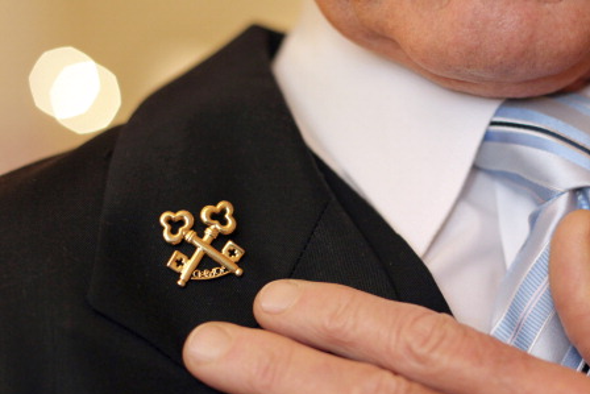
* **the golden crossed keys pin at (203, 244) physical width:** 25 mm.
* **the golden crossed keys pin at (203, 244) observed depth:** 419 mm.
